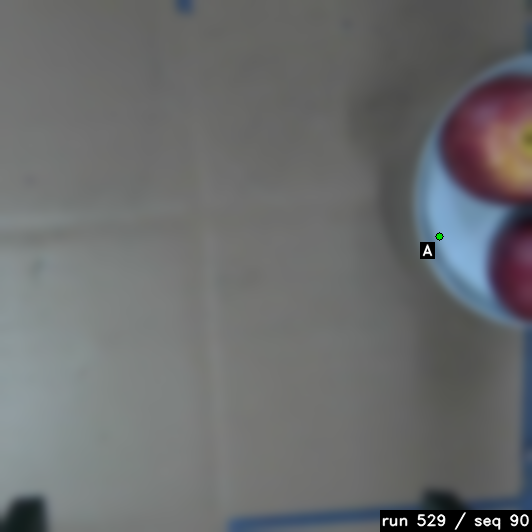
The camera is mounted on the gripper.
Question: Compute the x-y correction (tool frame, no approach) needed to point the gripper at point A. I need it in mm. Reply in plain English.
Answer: 166 mm to the right and 64 mm up to line up with point A.

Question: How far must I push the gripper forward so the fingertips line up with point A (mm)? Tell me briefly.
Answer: Roughly 280 mm.

